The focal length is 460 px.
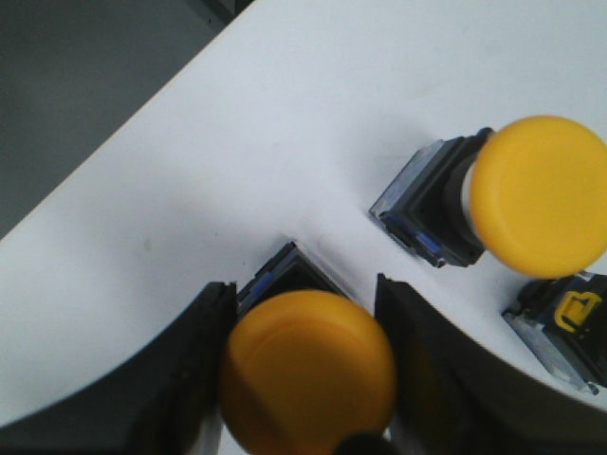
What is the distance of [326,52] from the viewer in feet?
0.59

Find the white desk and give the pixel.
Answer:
(238, 161)

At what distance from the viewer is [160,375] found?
0.08 metres

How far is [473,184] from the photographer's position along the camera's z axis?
11.0cm

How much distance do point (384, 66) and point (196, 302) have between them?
12.3 centimetres

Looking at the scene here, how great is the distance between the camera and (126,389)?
0.07 meters

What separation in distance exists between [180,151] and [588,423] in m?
0.15

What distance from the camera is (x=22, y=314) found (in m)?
0.16

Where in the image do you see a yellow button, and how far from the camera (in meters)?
(308,373), 0.095 meters

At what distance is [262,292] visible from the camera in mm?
148

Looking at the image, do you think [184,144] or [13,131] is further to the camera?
[13,131]

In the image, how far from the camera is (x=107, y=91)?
839mm

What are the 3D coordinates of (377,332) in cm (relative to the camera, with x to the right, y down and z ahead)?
(1.6, 2.7, 10.1)

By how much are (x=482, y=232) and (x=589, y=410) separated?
49mm

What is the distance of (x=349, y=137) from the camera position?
182 millimetres

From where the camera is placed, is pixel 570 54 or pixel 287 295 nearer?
pixel 287 295

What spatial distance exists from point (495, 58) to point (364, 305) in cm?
11.4

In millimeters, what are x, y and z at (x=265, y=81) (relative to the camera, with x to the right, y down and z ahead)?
(-15, -48, 177)

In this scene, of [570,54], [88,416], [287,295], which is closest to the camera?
[88,416]
